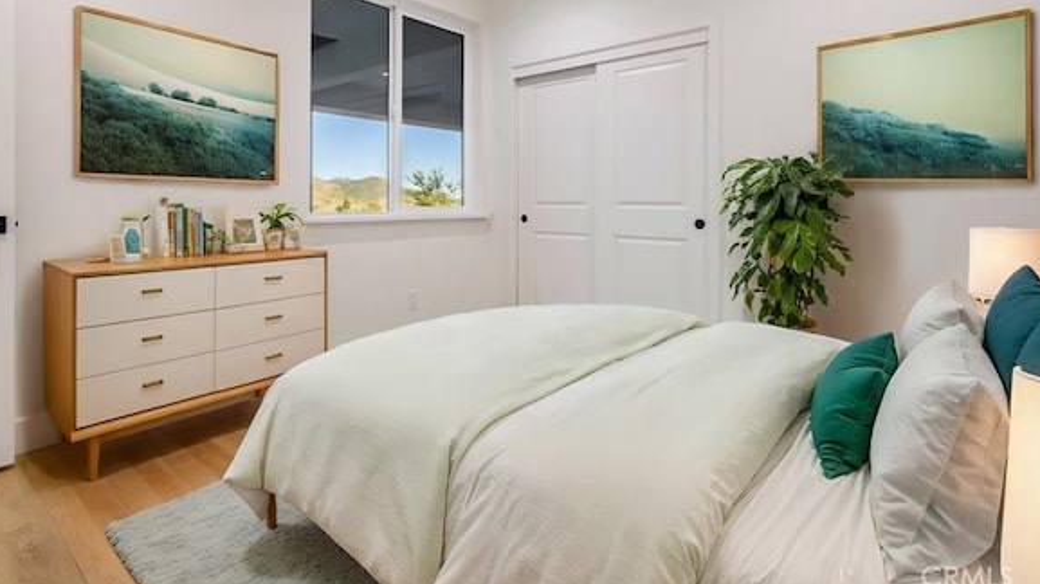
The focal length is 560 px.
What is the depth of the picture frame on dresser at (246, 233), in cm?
290.6
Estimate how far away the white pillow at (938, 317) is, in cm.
149.1
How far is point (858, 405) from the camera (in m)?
1.200
